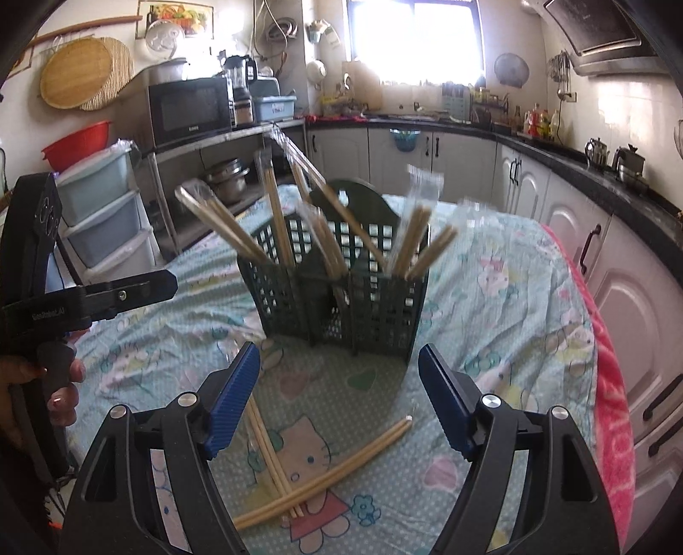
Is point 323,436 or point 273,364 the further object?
point 273,364

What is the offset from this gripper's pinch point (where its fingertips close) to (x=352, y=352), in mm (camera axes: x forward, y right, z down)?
(141, 13, 39)

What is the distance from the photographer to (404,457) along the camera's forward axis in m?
0.176

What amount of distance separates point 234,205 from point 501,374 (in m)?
1.229

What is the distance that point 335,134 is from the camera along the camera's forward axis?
153.5 centimetres

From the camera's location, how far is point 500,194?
4.011ft

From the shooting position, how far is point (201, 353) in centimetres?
27.5

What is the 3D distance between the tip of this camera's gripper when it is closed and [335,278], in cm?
9.8

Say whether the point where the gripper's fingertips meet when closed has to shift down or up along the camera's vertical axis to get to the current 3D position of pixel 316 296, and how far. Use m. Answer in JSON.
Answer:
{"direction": "up", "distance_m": 0.023}

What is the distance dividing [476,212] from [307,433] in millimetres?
575

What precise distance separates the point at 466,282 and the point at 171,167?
1.410m

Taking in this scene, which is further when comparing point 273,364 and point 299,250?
point 299,250

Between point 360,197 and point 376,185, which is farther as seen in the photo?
point 376,185

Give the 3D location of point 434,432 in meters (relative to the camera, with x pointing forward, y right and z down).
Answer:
(0.191, 0.083, 0.132)

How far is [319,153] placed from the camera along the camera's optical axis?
165.3 cm

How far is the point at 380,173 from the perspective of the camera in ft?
5.252

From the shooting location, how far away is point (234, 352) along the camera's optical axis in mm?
277

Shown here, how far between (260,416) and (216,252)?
0.360 meters

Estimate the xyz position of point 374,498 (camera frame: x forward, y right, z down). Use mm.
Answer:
(149, 27, 167)

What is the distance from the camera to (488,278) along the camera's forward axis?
35.3 centimetres

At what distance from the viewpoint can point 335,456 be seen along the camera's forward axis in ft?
0.599

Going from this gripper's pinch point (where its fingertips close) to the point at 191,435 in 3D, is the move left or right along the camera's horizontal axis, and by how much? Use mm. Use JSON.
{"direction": "left", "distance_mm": 41}

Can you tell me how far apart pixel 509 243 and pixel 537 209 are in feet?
1.694

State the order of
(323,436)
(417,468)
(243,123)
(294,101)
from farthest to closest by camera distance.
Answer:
1. (294,101)
2. (243,123)
3. (323,436)
4. (417,468)

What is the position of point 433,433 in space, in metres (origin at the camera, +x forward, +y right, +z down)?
(0.190, 0.082, 0.132)

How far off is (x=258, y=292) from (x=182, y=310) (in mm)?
173

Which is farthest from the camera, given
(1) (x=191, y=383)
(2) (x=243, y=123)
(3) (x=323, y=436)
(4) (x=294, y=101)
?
(4) (x=294, y=101)
